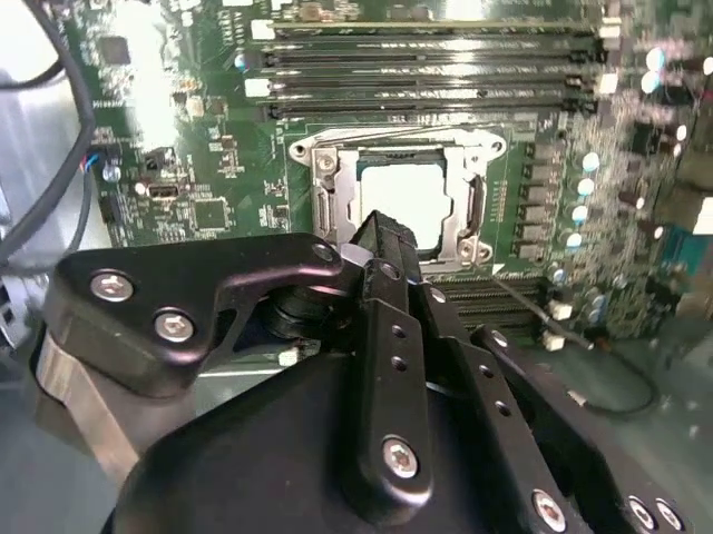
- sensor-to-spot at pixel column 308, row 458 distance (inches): 2.6
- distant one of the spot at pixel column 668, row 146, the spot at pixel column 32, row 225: spot at pixel column 668, row 146
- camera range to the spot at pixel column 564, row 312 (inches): 9.3
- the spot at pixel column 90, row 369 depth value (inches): 2.7
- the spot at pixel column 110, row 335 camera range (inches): 2.6
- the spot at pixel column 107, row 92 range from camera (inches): 7.6
